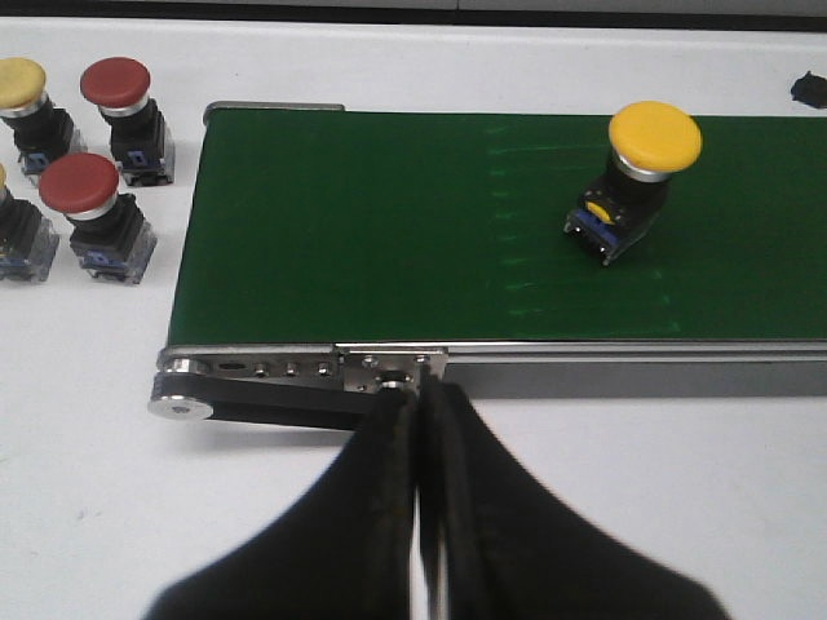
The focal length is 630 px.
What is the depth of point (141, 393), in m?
0.35
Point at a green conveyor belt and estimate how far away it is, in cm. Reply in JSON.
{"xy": [345, 226], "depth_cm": 32.7}
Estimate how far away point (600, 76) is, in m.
0.50
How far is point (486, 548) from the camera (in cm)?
6.6
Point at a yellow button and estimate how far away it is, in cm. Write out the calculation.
Pixel: (655, 136)
Edge pixels: (610, 136), (701, 136)
Size in pixels = 701 - 610 = 91 px
Physical size: about 3.7 cm
Depth = focal length * physical size / size in pixels = 630 * 3.7 / 91 = 25.6 cm
